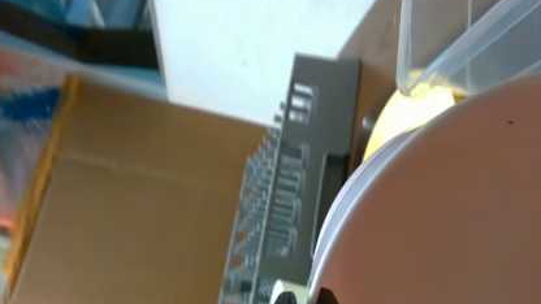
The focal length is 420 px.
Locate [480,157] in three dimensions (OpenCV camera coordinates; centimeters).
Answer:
(5.1, 0.1, 10.0)

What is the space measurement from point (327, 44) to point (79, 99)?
73.3 cm

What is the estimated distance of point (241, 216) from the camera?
102.3 centimetres

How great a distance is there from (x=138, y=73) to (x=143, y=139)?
7.74 inches

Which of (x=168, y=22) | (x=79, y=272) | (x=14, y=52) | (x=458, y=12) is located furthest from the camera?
(x=14, y=52)

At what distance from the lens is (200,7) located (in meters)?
0.769

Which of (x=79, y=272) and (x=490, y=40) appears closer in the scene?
(x=490, y=40)

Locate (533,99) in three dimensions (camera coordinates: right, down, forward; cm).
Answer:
(5.9, -1.2, 9.2)

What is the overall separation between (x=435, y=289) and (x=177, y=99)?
3.739ft

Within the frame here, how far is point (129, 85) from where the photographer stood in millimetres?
1204

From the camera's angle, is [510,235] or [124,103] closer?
[510,235]

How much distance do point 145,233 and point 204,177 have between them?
216 mm

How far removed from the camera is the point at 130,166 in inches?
45.69

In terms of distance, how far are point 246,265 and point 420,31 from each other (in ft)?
2.794

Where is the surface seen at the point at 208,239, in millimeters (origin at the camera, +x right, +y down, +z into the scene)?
(-165, 240, 1151)

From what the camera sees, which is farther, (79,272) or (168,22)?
(79,272)

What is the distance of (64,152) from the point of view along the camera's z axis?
3.740 feet

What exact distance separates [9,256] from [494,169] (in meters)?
1.221

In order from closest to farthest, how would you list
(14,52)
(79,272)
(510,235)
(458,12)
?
(510,235) < (458,12) < (79,272) < (14,52)

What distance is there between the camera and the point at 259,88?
1.021m

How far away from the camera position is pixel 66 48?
1191mm

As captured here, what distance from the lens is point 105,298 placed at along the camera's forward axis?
42.53 inches

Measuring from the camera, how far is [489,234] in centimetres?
10.9
